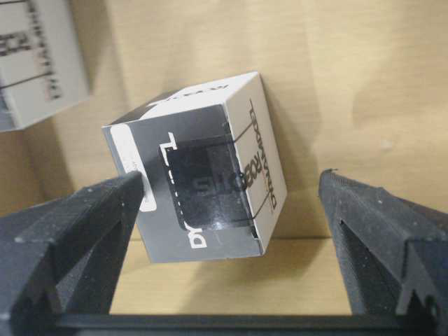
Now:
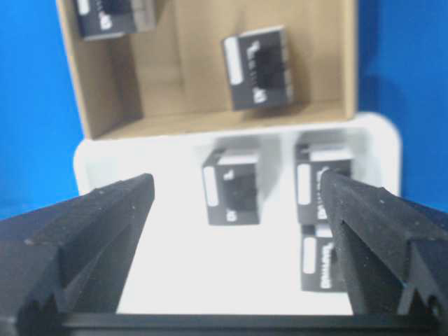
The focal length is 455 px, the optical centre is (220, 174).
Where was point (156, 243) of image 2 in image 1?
out of view
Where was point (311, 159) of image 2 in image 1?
out of view
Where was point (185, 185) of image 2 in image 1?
out of view
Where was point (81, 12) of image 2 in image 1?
out of view
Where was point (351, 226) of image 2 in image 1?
on the gripper
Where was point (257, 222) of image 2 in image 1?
out of view
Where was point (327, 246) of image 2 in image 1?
out of view
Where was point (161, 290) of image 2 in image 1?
out of view
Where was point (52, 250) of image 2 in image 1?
on the gripper
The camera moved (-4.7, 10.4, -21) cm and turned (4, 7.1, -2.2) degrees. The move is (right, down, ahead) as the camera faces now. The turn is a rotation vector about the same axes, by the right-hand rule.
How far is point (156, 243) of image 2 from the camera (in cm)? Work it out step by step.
Same point in image 1: out of view, so can't triangulate
Depth by eye ≈ 49.1 cm
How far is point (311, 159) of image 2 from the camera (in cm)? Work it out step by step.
Same point in image 1: out of view, so can't triangulate
Depth by eye ≈ 38.4 cm
